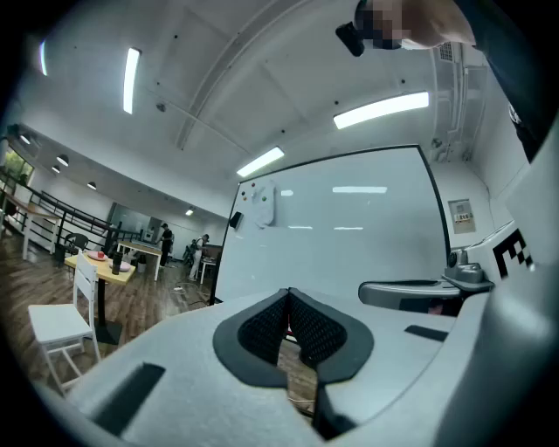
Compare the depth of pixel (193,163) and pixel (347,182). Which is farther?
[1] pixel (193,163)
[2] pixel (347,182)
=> [1] pixel (193,163)
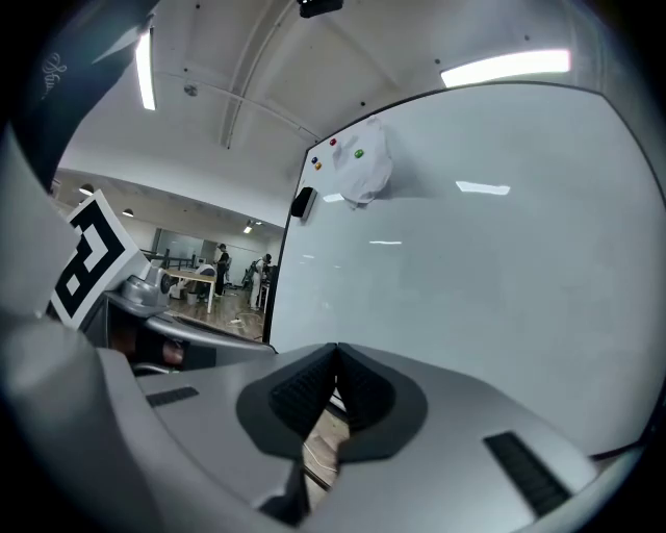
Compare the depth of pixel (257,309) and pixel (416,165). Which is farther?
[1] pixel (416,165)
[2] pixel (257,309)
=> [2] pixel (257,309)
